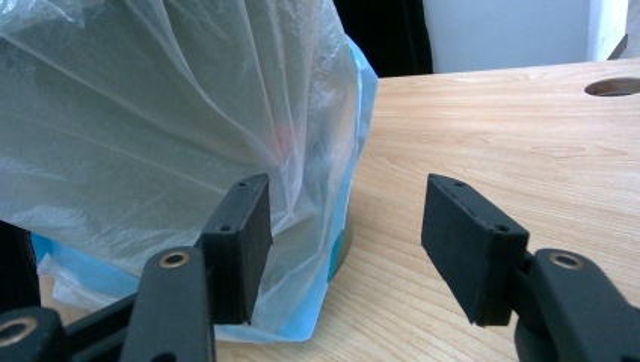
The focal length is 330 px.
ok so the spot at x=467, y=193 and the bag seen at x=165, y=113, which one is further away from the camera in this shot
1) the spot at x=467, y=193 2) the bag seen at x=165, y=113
2)
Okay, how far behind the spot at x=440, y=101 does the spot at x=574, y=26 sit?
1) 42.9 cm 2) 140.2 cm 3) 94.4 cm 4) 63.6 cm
3)
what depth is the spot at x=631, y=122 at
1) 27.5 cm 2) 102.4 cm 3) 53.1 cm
1)
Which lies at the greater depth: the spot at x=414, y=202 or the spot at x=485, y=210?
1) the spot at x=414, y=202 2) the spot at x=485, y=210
1)
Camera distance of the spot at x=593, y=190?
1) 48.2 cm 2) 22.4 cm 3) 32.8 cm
2)
